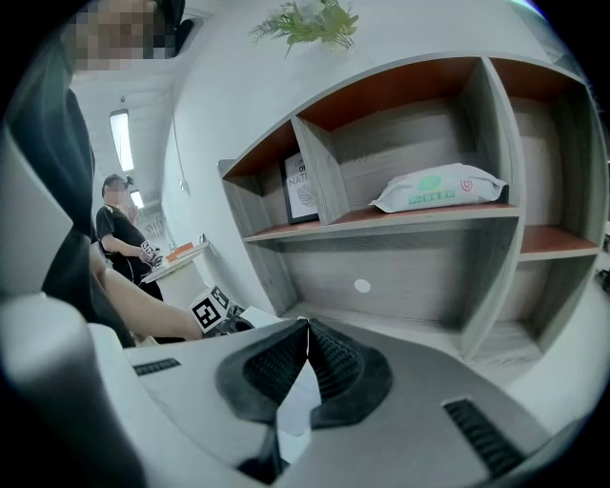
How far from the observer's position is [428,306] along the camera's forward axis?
31.2 cm

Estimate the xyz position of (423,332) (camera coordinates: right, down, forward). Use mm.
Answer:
(329, 244, 300)

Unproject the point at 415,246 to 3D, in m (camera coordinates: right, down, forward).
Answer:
(0.255, 0.003, 0.291)

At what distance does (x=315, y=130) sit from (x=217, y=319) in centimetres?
43.3

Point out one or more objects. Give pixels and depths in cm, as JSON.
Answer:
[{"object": "shelf", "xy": [411, 273], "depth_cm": 31.7}]

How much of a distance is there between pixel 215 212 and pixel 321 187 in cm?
83.8

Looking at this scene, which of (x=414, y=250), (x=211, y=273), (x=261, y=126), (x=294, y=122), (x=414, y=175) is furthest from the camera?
(x=211, y=273)

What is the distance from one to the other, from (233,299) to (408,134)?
5.642 ft

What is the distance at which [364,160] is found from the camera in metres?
0.283

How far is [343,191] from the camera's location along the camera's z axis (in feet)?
1.071

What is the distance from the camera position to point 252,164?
0.372m

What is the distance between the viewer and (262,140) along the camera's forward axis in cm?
25.5

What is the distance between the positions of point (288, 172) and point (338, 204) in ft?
0.627

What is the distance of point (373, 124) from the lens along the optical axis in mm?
238

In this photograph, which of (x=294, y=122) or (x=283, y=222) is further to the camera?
(x=283, y=222)

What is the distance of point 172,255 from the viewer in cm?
95.6

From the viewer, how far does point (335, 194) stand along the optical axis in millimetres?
292

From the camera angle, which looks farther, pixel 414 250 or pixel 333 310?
pixel 333 310
